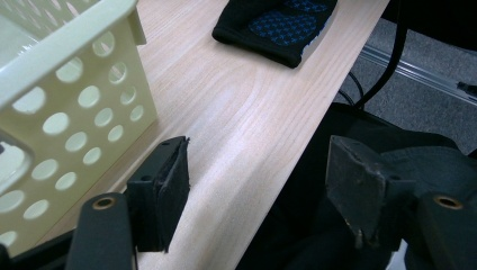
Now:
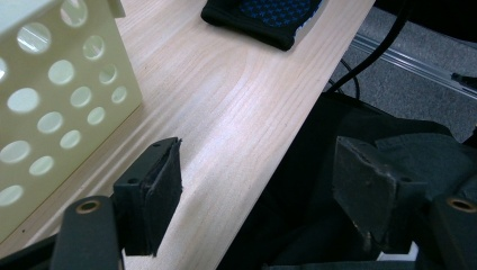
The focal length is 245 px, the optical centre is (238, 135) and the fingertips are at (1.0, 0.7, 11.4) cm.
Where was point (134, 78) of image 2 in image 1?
[150, 97]
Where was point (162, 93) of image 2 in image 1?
[175, 110]
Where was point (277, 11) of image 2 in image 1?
[285, 31]
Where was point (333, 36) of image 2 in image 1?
[339, 53]
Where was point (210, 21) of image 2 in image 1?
[220, 40]
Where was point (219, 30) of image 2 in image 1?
[229, 48]
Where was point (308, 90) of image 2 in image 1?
[315, 107]
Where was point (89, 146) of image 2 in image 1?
[108, 161]
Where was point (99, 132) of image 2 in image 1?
[117, 148]
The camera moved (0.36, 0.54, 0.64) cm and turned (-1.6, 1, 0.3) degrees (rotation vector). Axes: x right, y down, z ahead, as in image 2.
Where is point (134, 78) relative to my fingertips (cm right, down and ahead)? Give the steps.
Same point in image 1: (150, 97)
Lens distortion: small
Without the rotation = (150, 97) rotated by (1.6, -1, -0.3) degrees = (144, 90)
Shift in y = 90 − 78 = 12 px
Pixels from centre = 90 − 135 = -45 px
Depth = (focal length × move down − pixels from centre × move ahead) ÷ shift = (245 × 0.54 − (-45) × 0.64) ÷ 12 = (132.3 − (-28.8)) ÷ 12 = 161.1 ÷ 12 = 13.4 cm
Right of the camera = (x − centre x) × depth ÷ focal length = (134 − 238) × 13.4 ÷ 245 = -5.7 cm
Down from the camera = (y − centre y) × depth ÷ focal length = (78 − 135) × 13.4 ÷ 245 = -3.1 cm
From the fingertips = (right, down, depth) − fingertips = (-5.7, -3.1, 13.4) − (1.0, 0.7, 11.4) = (-6.7, -3.8, 2.0) cm
Between the fingers? no
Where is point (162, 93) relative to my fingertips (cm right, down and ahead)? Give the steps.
Same point in image 1: (175, 110)
Lens distortion: small
Without the rotation = (175, 110) rotated by (1.6, -1, -0.3) degrees = (170, 103)
Shift in y = 103 − 93 = 10 px
Pixels from centre = 103 − 135 = -32 px
Depth = (focal length × move down − pixels from centre × move ahead) ÷ shift = (245 × 0.54 − (-32) × 0.64) ÷ 10 = (132.3 − (-20.48)) ÷ 10 = 152.78 ÷ 10 = 15.3 cm
Right of the camera = (x − centre x) × depth ÷ focal length = (162 − 238) × 15.3 ÷ 245 = -4.7 cm
Down from the camera = (y − centre y) × depth ÷ focal length = (93 − 135) × 15.3 ÷ 245 = -2.6 cm
From the fingertips = (right, down, depth) − fingertips = (-4.7, -2.6, 15.3) − (1.0, 0.7, 11.4) = (-5.7, -3.3, 3.9) cm
Between the fingers? no
